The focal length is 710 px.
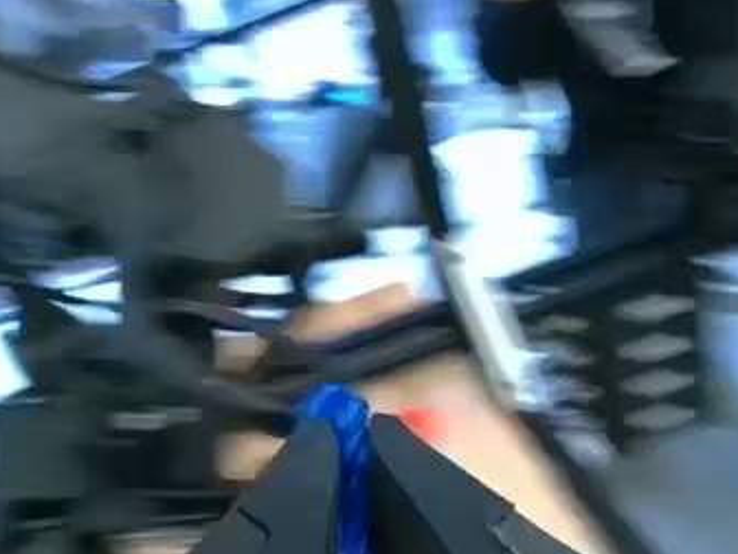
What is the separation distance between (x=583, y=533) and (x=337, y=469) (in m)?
0.438

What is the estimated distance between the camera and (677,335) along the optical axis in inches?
27.80

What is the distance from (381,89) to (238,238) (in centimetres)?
35.8

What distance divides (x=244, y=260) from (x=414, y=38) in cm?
36.6

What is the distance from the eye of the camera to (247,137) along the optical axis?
26.2cm

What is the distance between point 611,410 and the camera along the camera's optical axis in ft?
2.390

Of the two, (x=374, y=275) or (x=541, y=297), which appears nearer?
(x=541, y=297)

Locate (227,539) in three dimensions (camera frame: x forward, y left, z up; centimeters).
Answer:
(6.4, 1.3, -2.5)

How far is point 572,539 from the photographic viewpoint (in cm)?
47.0

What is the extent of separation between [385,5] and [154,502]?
1.361ft

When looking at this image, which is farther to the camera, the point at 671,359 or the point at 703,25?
the point at 671,359

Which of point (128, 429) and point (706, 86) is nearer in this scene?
point (128, 429)

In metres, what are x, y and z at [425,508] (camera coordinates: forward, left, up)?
(0.075, -0.006, -0.024)

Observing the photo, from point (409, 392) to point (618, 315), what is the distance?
20.8cm

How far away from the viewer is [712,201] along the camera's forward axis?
675 millimetres

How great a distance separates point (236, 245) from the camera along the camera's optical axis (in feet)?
0.792

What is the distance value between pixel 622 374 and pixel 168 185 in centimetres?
57.4

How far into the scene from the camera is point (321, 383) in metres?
0.669

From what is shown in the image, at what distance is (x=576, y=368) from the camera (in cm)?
70.5

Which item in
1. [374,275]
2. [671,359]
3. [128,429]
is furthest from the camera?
[374,275]

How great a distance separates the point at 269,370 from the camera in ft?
2.298

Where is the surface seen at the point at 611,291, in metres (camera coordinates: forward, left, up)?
(0.679, -0.217, -0.015)

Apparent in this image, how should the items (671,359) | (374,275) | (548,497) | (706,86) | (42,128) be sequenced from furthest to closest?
(374,275) > (671,359) > (706,86) > (548,497) > (42,128)
